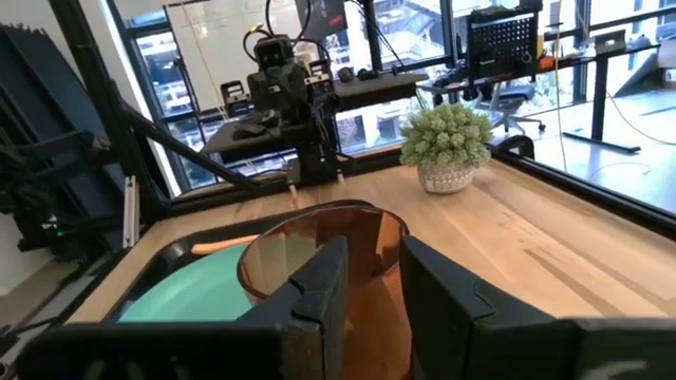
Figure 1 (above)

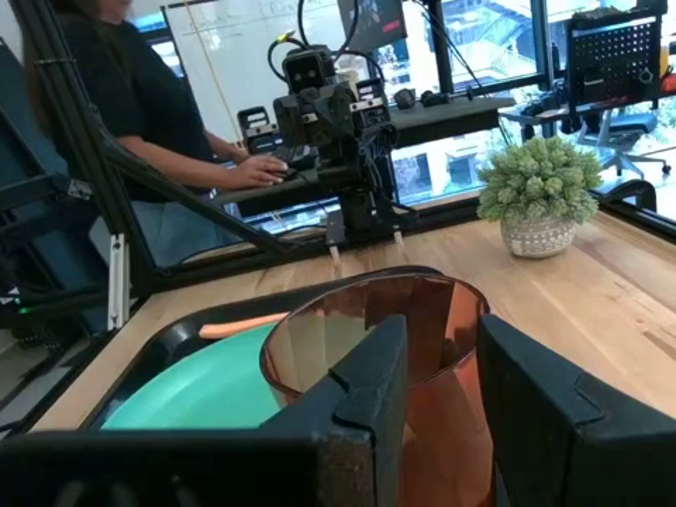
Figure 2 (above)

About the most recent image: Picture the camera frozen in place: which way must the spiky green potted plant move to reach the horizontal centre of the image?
left

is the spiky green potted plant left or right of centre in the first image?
right

